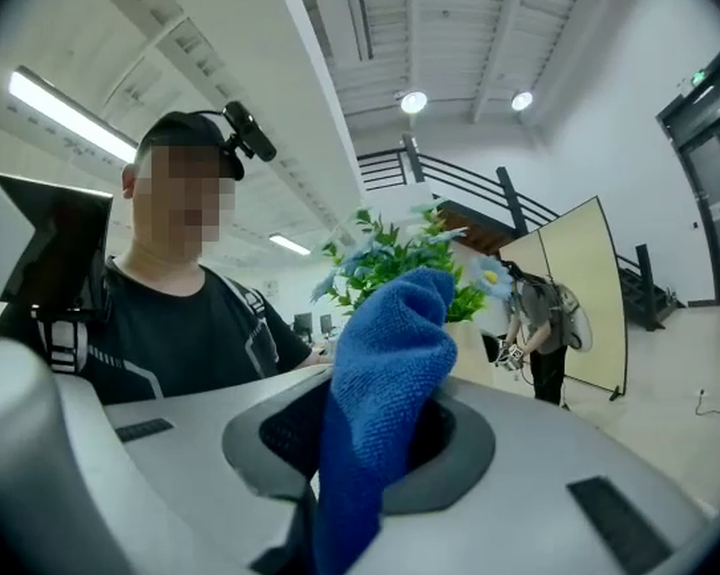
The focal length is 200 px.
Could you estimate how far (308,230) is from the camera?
12.950 feet

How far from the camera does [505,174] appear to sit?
2844 mm

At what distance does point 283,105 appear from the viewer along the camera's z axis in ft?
2.983

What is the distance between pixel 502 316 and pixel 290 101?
16.619 feet

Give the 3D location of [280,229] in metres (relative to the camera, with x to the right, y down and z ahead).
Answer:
(-1.559, -1.132, 3.678)

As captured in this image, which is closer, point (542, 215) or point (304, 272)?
point (542, 215)

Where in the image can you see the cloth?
[383, 385]

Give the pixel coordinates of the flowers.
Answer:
(403,260)

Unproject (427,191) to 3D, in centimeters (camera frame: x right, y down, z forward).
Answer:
(113.1, -159.3, 303.3)

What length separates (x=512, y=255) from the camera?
8.311ft

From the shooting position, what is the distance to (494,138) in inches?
158.07

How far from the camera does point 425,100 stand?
3.028 metres

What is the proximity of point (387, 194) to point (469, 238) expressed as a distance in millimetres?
2138

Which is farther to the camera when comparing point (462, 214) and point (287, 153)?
point (462, 214)

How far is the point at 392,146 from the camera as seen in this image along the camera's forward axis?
4536mm

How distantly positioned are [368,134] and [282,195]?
391.6 centimetres

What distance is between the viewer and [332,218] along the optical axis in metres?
3.530

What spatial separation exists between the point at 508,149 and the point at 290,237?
6.139 m

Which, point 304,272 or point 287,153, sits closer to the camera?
point 287,153
